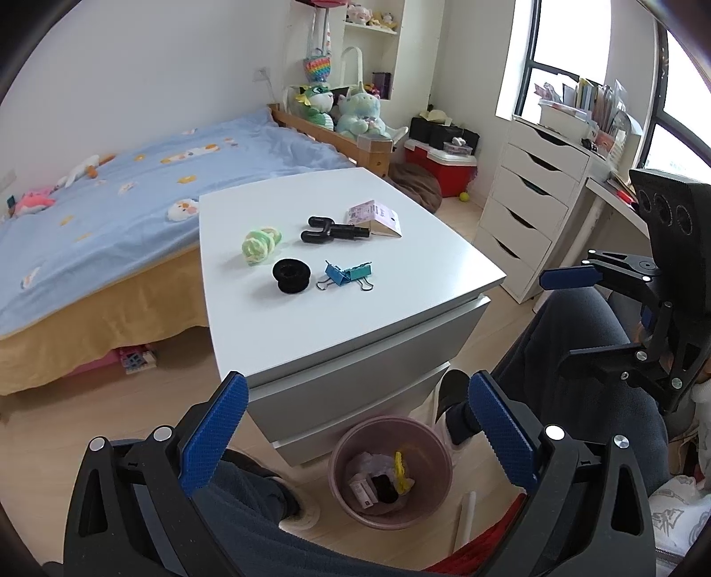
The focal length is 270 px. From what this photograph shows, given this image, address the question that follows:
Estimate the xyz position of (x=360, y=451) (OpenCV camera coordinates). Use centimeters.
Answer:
(0.3, 33.5, 54.6)

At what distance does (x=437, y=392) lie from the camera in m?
0.706

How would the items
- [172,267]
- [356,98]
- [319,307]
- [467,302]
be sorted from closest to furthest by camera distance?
[319,307]
[467,302]
[172,267]
[356,98]

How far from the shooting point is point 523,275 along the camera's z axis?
3.158 feet

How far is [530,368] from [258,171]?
0.784 meters

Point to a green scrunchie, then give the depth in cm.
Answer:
[259, 242], 27.5 cm

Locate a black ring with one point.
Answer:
(291,276)

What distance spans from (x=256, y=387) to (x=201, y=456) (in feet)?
0.591

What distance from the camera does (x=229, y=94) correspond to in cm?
105.1

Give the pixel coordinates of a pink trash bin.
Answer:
(351, 444)

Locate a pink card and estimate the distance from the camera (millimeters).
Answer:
(376,218), 342 millimeters

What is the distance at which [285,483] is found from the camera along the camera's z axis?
46.1cm

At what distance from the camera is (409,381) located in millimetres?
429

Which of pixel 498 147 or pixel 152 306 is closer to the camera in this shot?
pixel 152 306

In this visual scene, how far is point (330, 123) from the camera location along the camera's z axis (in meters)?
1.117

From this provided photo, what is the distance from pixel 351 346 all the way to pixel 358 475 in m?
0.430

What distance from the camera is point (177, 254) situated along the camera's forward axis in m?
0.467

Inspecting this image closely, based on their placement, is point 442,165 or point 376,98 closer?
point 376,98

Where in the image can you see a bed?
(111, 191)

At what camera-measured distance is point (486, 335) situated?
899mm

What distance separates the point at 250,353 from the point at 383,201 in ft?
1.065

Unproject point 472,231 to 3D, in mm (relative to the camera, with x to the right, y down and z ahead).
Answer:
(630, -387, 1391)

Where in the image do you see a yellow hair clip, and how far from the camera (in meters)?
[401, 472], 0.498 meters
